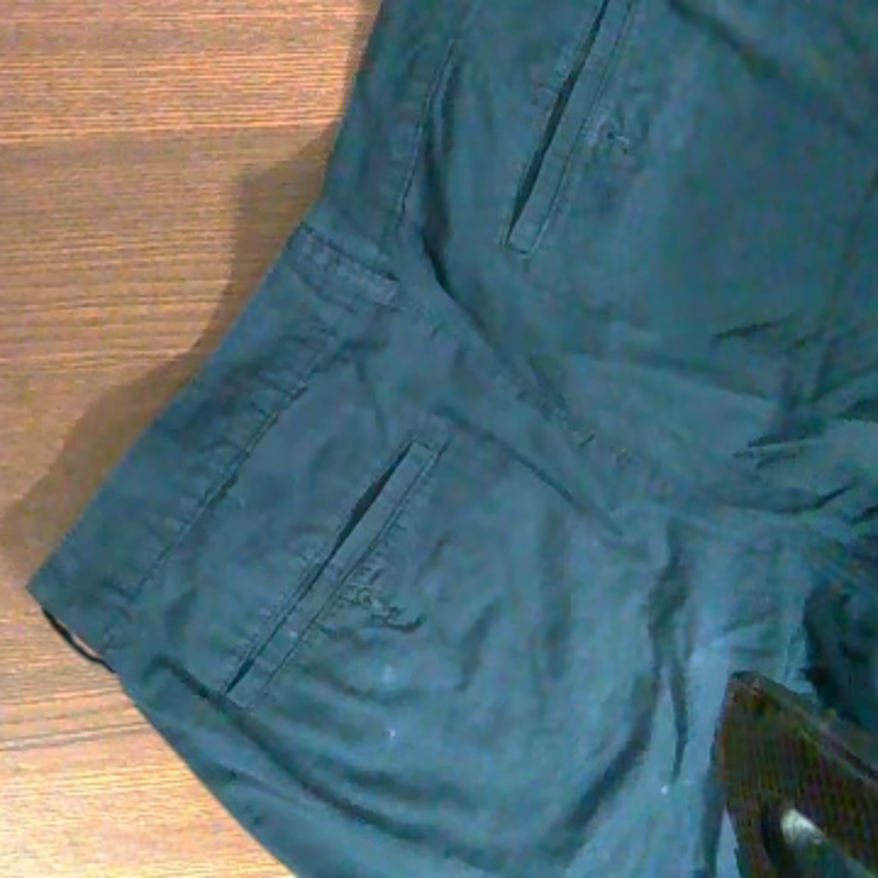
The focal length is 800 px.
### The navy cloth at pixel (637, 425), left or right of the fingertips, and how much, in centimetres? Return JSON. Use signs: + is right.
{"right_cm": 13.9}

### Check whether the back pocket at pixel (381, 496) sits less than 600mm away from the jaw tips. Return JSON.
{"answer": true}

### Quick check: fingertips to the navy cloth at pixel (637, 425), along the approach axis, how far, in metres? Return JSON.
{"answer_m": 0.265}

